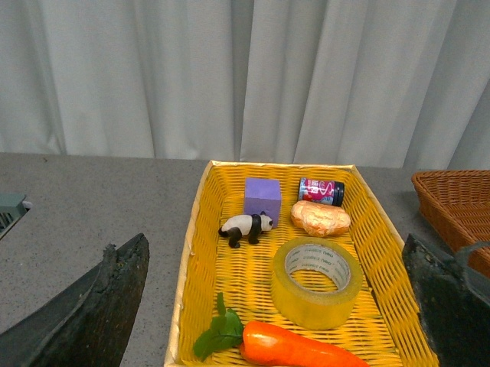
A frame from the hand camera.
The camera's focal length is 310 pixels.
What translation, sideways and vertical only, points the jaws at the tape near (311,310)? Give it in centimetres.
right by 6.7 cm, down by 22.9 cm
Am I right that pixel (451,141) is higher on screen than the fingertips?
yes
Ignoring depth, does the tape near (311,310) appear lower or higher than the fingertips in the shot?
lower
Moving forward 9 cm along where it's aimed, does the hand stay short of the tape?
yes
